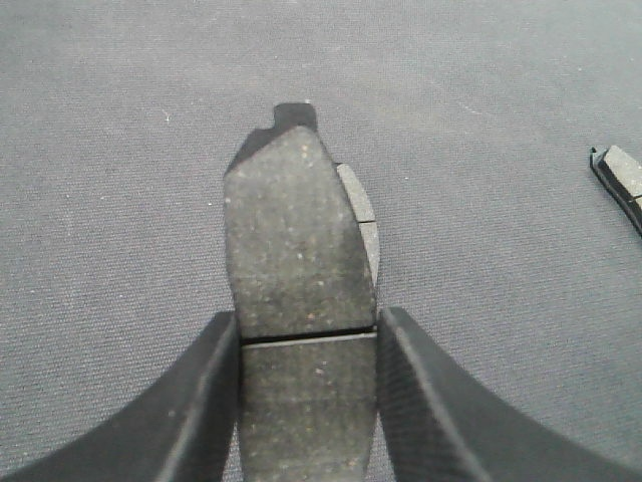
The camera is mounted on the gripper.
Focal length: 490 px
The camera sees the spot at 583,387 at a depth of 31.7 cm.
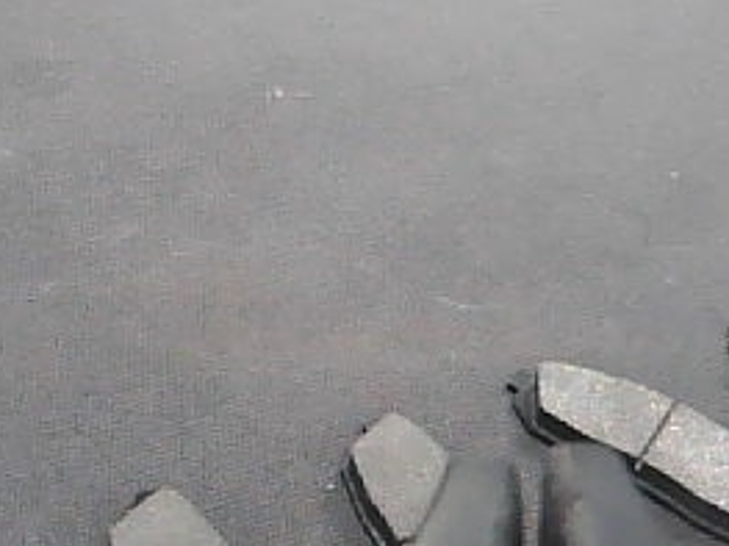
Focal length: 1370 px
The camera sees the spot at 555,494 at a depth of 11.4 cm.
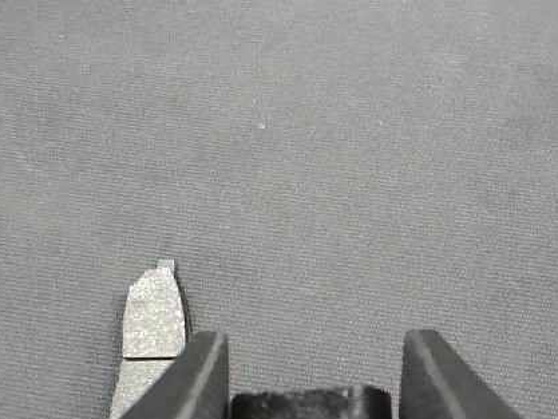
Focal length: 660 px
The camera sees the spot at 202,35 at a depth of 43.8 cm.
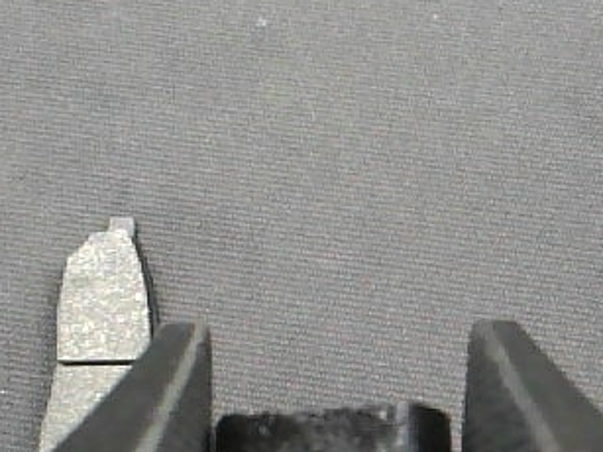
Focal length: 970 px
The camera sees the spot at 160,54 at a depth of 39.7 cm.
